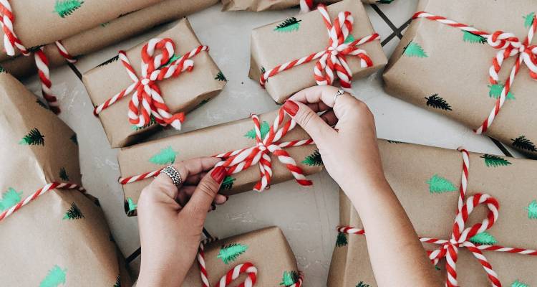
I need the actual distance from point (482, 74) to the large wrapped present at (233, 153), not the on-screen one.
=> 11.8 inches.
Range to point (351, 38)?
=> 26.7 inches.
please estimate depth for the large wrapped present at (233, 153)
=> 25.6 inches.
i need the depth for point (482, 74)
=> 27.0 inches.
